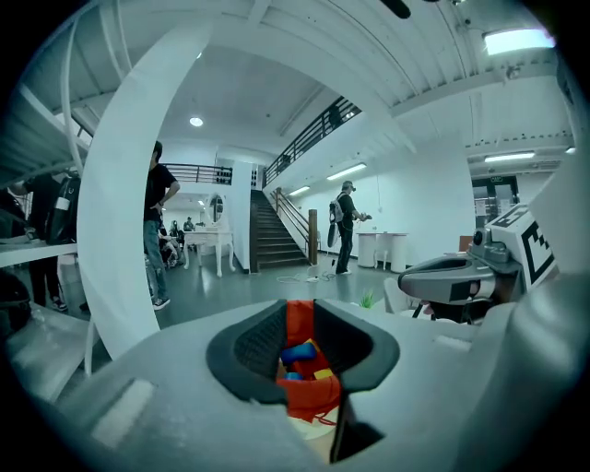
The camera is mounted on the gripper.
What's the 3D distance the surface at column 403, row 238 to the surface at column 398, row 262?
A. 0.83 meters B. 0.46 meters
B. 0.46 meters
What's the 3D distance the surface at column 371, row 256 to the surface at column 265, row 200?
A. 1.48 meters B. 7.30 meters C. 2.52 meters D. 4.29 meters
D. 4.29 meters
What's the 3D distance the surface at column 417, row 256 to the surface at column 382, row 186?
A. 0.72 meters B. 1.12 meters C. 1.73 meters
C. 1.73 meters
